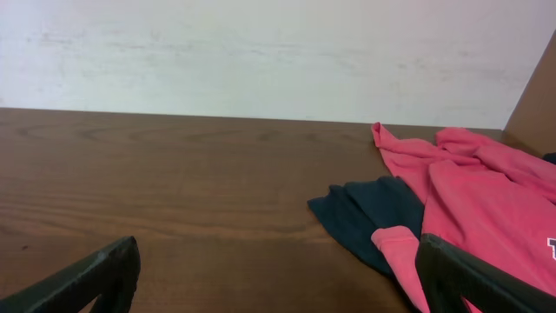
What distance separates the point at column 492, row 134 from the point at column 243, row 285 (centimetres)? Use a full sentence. The distance from the point at column 492, row 134 to the point at column 243, row 285 is 61.7 centimetres.
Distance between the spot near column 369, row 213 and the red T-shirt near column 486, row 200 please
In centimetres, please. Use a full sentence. The Euclidean distance from the spot near column 369, row 213 to the red T-shirt near column 486, row 200 measures 13.6 centimetres.
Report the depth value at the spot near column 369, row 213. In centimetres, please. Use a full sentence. The image puts the spot near column 369, row 213 at a depth of 33.7 centimetres.
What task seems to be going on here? A gripper seems to be handling pieces of cloth on a table, perhaps to sort or fold them.
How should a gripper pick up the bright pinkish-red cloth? Pinch a loose fold or edge firmly and lift it gently so that it doesn't snag or drag other cloth along.
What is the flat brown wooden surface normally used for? It is normally used as a tabletop for putting things on or working at.
